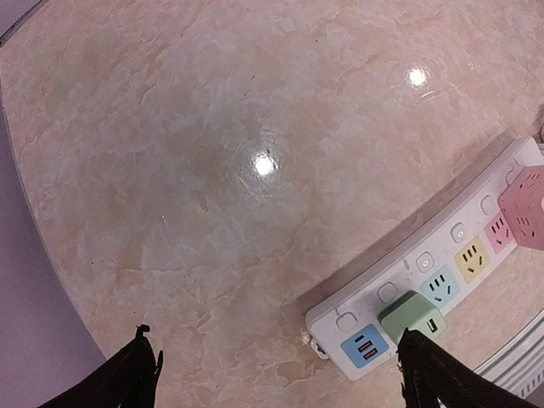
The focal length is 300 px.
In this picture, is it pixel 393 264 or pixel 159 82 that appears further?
pixel 159 82

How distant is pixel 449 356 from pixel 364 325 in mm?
174

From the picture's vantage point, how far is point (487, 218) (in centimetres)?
22.8

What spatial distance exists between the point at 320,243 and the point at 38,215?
0.317m

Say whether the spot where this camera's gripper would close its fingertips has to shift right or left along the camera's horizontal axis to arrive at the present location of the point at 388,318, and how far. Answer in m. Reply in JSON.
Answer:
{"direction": "right", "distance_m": 0.090}

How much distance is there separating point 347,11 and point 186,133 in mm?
207

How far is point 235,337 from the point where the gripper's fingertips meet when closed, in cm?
19.4

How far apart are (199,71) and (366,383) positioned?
357mm

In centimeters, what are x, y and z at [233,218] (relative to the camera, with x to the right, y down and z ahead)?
(-3.5, 1.3, 26.7)

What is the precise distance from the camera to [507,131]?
25.5 centimetres

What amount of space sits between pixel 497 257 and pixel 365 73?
218mm

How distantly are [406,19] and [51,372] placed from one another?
21.22 inches

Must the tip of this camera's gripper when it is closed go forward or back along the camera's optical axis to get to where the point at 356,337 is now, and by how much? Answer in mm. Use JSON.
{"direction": "forward", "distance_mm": 138}

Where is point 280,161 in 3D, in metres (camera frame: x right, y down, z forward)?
(0.007, -0.039, 0.265)

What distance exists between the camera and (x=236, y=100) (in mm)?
266

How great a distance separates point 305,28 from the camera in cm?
26.3

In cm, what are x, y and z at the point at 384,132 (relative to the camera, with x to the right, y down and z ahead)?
(10.4, -6.7, 26.1)

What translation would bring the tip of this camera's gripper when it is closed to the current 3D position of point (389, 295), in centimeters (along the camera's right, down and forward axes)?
(9.7, 2.5, 13.7)

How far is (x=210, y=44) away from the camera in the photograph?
0.875 ft

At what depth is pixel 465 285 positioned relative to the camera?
229 mm

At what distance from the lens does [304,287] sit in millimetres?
265

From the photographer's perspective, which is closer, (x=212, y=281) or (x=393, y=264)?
(x=393, y=264)

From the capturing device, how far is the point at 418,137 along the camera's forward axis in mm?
260

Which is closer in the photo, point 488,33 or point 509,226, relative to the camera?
point 509,226

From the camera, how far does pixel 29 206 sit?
27.8 centimetres
